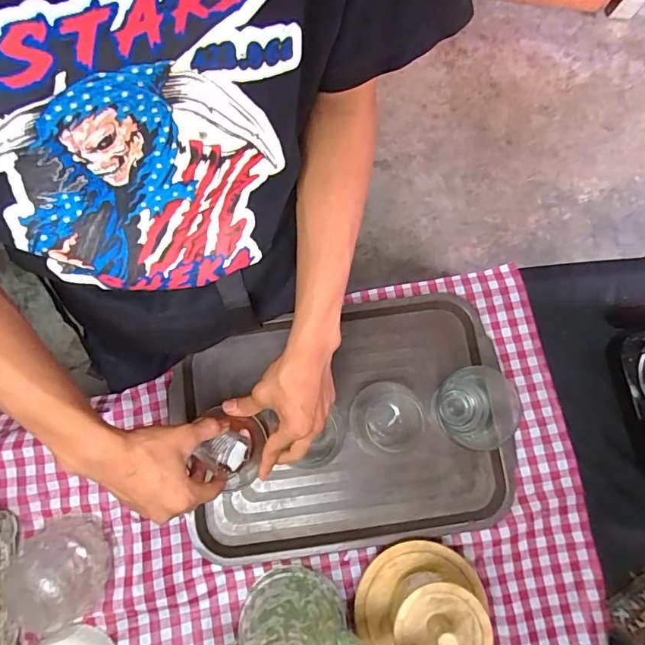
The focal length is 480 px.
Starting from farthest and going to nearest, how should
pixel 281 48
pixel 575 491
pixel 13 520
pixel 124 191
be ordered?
pixel 575 491 > pixel 13 520 > pixel 124 191 > pixel 281 48

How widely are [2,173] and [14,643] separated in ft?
1.789

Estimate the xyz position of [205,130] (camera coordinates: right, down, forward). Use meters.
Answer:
(-0.083, -0.135, 0.335)

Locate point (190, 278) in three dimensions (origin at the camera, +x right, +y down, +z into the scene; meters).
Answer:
(-0.118, -0.039, 0.428)

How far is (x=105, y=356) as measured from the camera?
63.2cm

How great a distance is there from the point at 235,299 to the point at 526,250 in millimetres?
1135

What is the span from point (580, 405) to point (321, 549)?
38.5 centimetres

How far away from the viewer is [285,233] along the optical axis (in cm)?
45.5

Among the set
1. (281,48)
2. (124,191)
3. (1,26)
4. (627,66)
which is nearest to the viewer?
(1,26)

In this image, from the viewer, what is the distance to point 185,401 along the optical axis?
0.629 m

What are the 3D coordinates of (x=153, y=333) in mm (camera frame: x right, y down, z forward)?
(-180, 12, 510)

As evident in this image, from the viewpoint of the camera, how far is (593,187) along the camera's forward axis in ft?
4.495

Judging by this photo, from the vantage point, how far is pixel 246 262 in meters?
0.430

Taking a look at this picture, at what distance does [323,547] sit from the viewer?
62.2 centimetres

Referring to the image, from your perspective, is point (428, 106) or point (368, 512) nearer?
point (368, 512)

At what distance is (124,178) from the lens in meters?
0.353

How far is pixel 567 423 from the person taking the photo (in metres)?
0.644

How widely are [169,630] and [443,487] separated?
376 mm

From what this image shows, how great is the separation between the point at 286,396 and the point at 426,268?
992 mm

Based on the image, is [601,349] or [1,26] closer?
[1,26]

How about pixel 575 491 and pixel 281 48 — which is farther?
pixel 575 491

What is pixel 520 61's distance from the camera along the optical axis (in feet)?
4.669

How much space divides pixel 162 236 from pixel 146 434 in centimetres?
17.4
